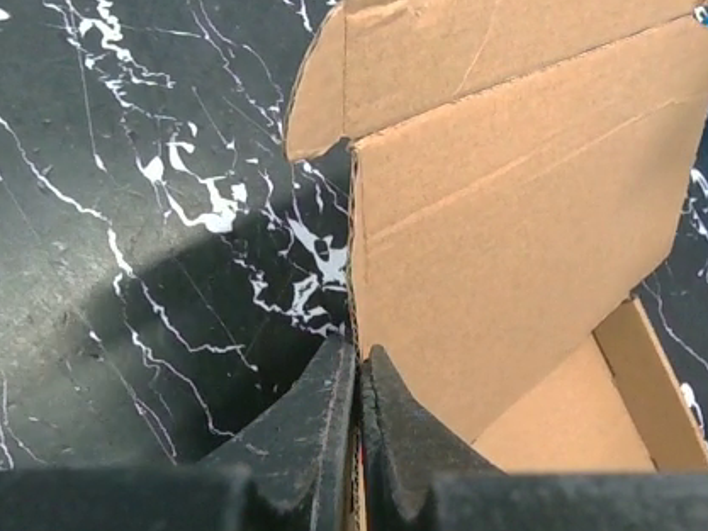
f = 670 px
- estimated depth of the surface at column 455, row 263: 7 inches.
- camera range to the surface at column 274, row 58: 11 inches.
- the surface at column 528, row 22 distance from viewpoint: 7 inches.
- the surface at column 61, row 323 camera range: 9 inches.
